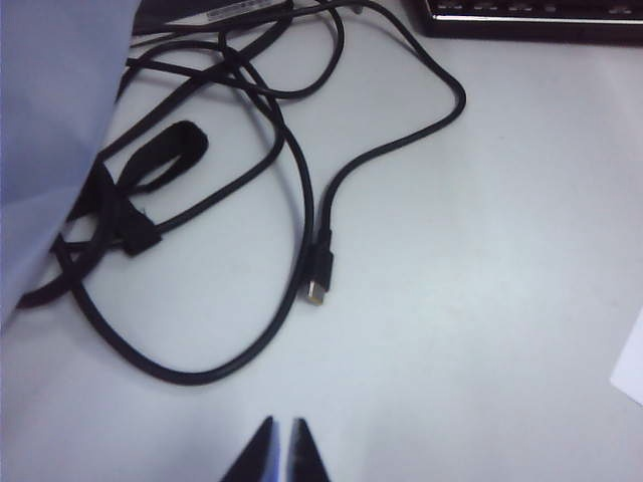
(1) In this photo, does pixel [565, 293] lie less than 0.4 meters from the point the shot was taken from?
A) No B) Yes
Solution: B)
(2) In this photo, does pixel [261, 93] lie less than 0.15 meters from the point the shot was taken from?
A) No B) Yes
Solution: A)
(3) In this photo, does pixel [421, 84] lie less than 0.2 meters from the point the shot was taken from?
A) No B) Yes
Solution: A)
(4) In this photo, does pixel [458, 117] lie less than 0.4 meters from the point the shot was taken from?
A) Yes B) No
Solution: A)
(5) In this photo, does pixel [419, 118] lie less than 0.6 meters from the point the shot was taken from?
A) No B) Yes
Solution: B)
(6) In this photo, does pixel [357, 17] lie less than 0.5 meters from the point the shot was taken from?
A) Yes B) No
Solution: A)
